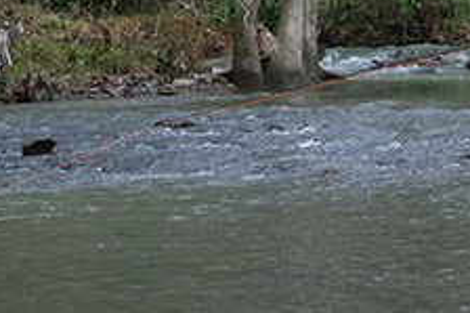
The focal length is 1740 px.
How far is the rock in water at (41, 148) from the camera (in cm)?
1148.4
